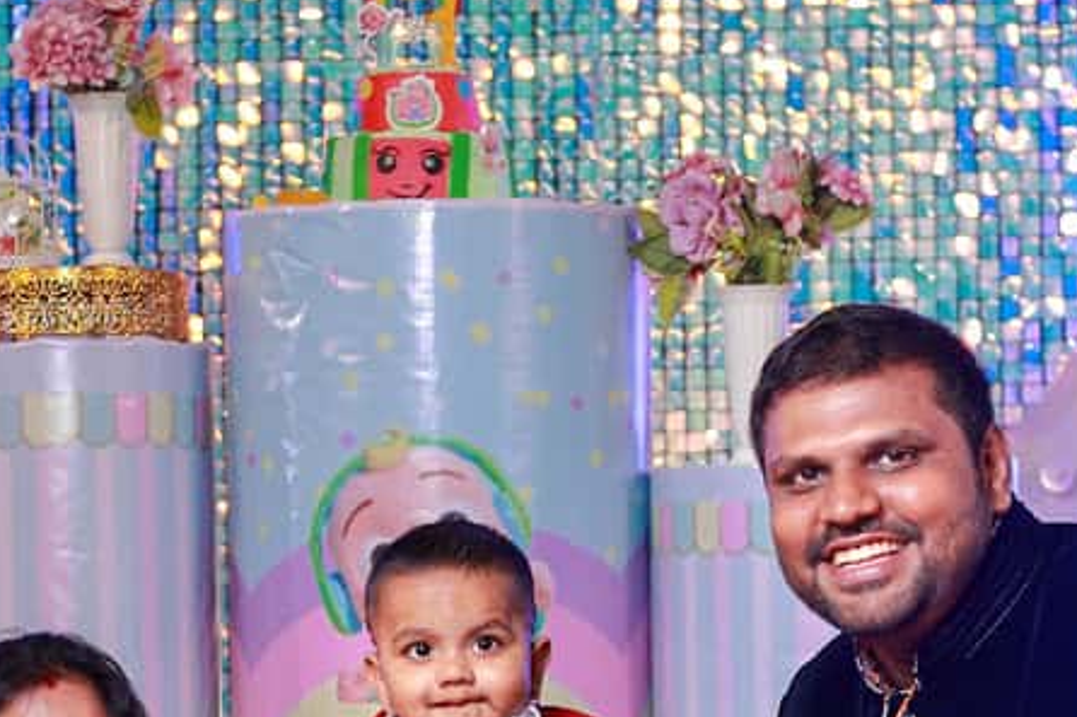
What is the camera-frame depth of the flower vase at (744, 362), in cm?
603.1
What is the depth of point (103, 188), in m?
5.949
